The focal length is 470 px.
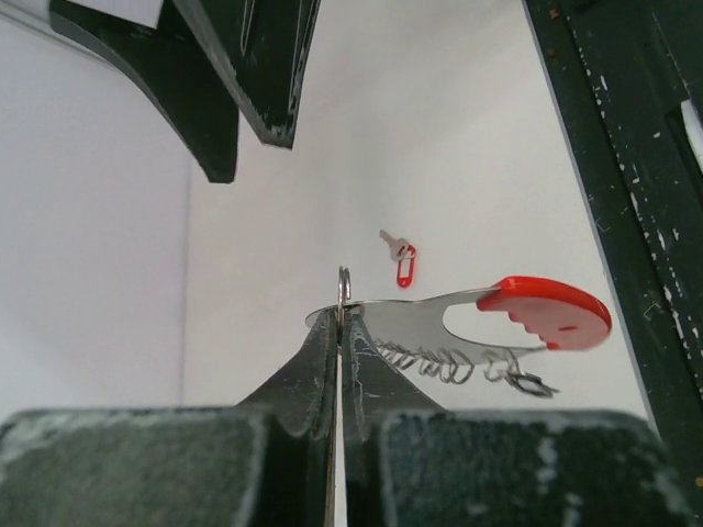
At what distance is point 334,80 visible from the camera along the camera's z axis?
27.51 inches

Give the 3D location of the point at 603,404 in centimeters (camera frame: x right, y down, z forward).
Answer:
(19.8, 11.1, 37.0)

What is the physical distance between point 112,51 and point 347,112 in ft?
1.477

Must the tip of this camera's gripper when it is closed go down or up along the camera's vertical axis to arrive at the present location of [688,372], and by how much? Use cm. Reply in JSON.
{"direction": "down", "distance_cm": 6.0}

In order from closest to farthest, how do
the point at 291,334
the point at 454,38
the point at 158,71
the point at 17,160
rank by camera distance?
the point at 158,71, the point at 454,38, the point at 291,334, the point at 17,160

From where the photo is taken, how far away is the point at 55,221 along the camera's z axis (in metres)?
0.762

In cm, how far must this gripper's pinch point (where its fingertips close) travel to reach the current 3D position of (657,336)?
31.2

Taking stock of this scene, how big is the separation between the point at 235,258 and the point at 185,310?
0.174m

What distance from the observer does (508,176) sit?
46.8 cm

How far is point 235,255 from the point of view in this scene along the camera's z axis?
79.0cm

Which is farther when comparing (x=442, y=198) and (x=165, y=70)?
(x=442, y=198)

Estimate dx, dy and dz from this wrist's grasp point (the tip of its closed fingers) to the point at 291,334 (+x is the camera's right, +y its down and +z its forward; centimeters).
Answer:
(-7.9, 7.9, 50.0)

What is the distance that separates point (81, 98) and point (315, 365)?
38.05 inches

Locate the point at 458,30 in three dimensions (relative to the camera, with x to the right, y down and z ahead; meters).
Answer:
(0.125, -0.272, 0.551)

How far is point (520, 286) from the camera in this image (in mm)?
145

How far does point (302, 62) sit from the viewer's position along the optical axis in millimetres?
187

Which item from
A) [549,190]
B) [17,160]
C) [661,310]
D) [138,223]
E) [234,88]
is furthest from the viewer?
[138,223]

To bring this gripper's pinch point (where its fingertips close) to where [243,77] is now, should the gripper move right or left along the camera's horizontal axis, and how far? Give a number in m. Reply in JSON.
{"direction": "left", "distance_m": 0.037}

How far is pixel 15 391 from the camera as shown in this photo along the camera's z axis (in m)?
0.652

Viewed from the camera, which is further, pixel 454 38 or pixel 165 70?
pixel 454 38

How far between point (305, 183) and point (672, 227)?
467mm

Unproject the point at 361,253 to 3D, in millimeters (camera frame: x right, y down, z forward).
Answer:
(13, -13, 585)

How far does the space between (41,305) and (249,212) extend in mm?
348

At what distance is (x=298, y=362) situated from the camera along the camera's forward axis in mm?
102

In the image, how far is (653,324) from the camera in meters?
0.358

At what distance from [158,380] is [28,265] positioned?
27.4 centimetres

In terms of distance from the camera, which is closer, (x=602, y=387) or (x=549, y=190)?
(x=602, y=387)
